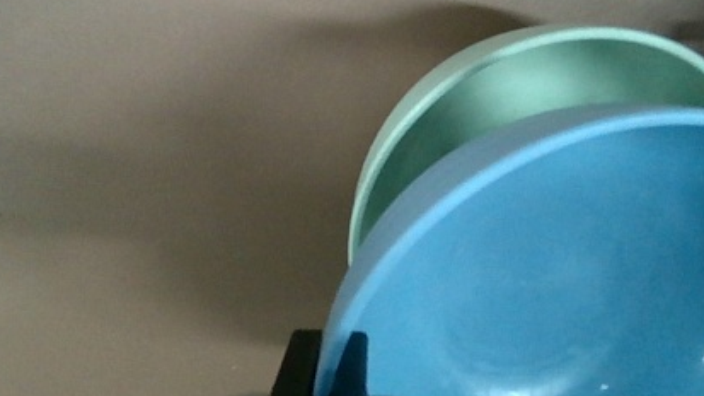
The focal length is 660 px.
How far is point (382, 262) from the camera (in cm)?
12.5
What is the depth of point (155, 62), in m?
0.222
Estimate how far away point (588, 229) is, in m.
0.180
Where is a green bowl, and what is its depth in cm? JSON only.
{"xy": [524, 72], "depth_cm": 22.8}
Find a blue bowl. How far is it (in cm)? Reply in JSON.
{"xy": [660, 291], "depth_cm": 18.3}
